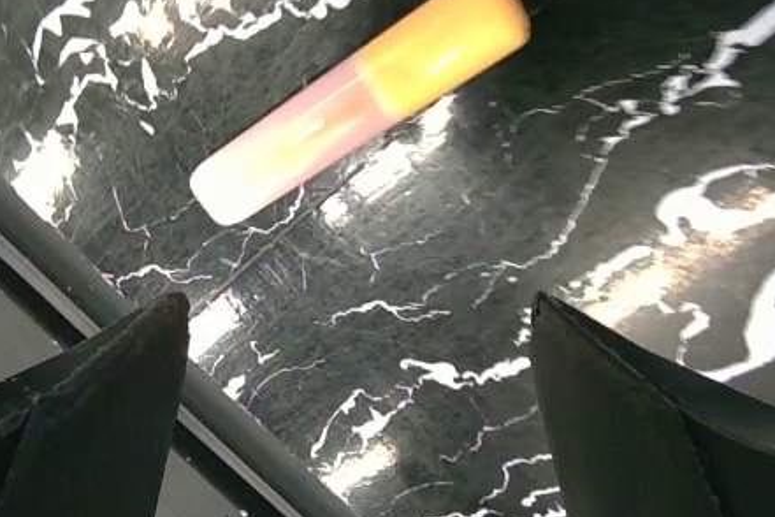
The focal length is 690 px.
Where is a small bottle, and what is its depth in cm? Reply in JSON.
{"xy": [473, 21], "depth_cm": 18.0}
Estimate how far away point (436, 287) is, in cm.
23.5
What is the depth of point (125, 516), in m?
0.111
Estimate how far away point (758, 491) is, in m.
0.063
